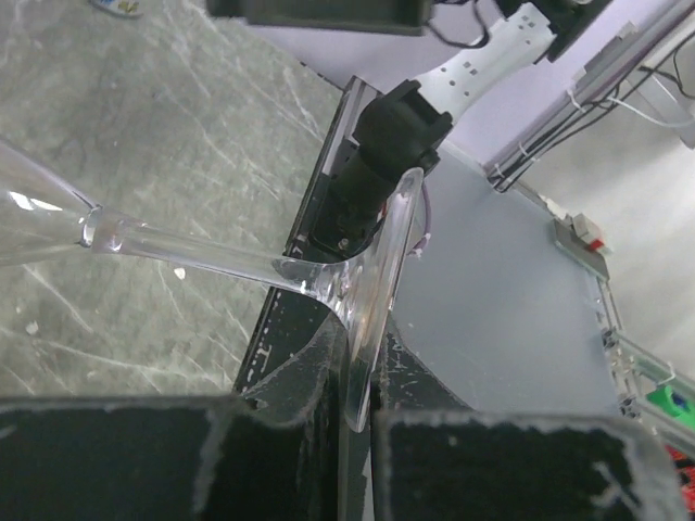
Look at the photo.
Question: Using depth, how far is the point at (323, 121) from the point at (576, 186)? Round it.
Answer: About 26 inches

Question: From where this photo was taken, how far away is the point at (204, 203)? Round it.
Answer: About 18 inches

Question: Guess how far the point at (455, 375) is from the lens. Round it.
Answer: About 19 inches

Question: Give me the depth of the point at (420, 59). Round it.
Answer: About 28 inches

Question: Range to the point at (576, 186)? Round it.
Answer: About 40 inches

